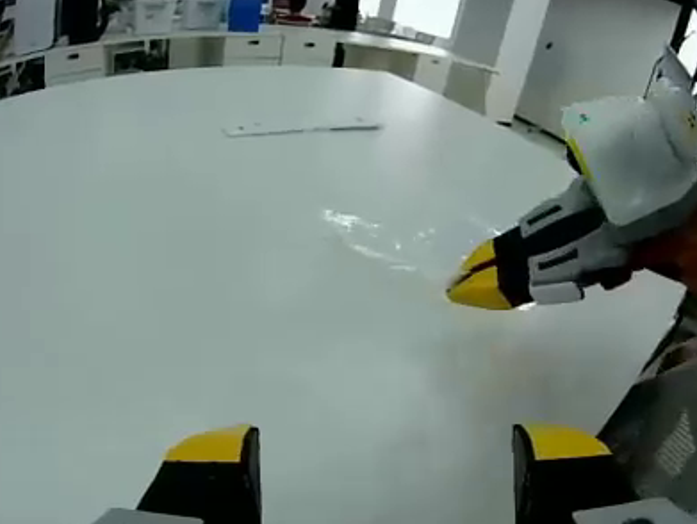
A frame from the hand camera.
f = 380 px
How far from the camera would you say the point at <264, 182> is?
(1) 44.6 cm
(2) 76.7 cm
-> 1
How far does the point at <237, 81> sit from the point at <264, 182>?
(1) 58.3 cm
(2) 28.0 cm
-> 1
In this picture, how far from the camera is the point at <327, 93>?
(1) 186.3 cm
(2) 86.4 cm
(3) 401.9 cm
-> 2
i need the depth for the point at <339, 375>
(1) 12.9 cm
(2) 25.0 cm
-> 2
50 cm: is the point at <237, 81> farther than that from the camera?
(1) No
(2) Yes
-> 2
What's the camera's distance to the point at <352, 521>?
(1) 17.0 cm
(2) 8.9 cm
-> 1
